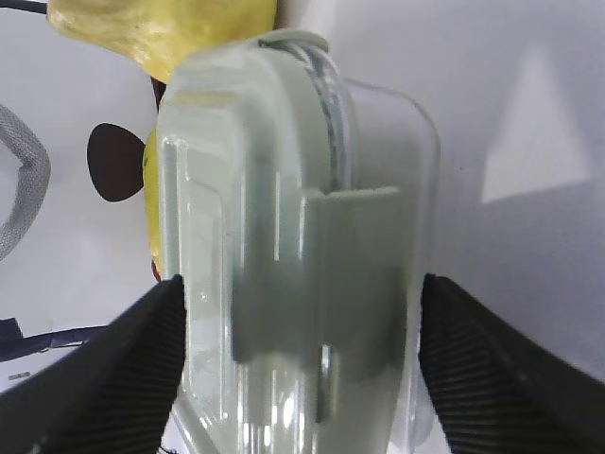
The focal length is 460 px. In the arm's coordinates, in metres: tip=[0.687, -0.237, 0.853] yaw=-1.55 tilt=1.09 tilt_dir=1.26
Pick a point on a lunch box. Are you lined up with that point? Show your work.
Lunch box: pixel (285, 189)
Where the gripper would land if lowered vertically: (300, 307)
Offset right in the image ≈ 0.017 m, after correcting for the viewing angle (in raw pixels, the point is left of the landing spot)
Offset up in the image ≈ 0.033 m
Image right, in the arm's axes = (cos(yaw), sin(yaw)) = (cos(-1.55), sin(-1.55)) = (0.021, -1.000)
Image up, in the arm's axes = (-sin(yaw), cos(yaw)) = (1.000, 0.021)
Move = offset right * image right + offset up * image up = 0.017 * (0.021, -1.000) + 0.033 * (1.000, 0.021) = (0.033, -0.016) m
Target = tip + move = (0.687, -0.237) + (0.033, -0.016) = (0.720, -0.253) m
Length of the move = sqrt(0.033^2 + (-0.016)^2) = 0.037 m
Lined up (within 0.02 m)? 0.037 >= 0.02, so no
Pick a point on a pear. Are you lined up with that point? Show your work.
Pear: pixel (162, 28)
Where the gripper would land if lowered vertically: (300, 307)
Offset right in the image ≈ -0.082 m
Offset up in the image ≈ 0.085 m
Image right, in the arm's axes = (cos(yaw), sin(yaw)) = (cos(-1.55), sin(-1.55)) = (0.021, -1.000)
Image up, in the arm's axes = (-sin(yaw), cos(yaw)) = (1.000, 0.021)
Move = offset right * image right + offset up * image up = -0.082 * (0.021, -1.000) + 0.085 * (1.000, 0.021) = (0.083, 0.084) m
Target = tip + move = (0.687, -0.237) + (0.083, 0.084) = (0.770, -0.153) m
Length of the move = sqrt(0.083^2 + 0.084^2) = 0.118 m
Lined up (within 0.02 m)? 0.118 >= 0.02, so no
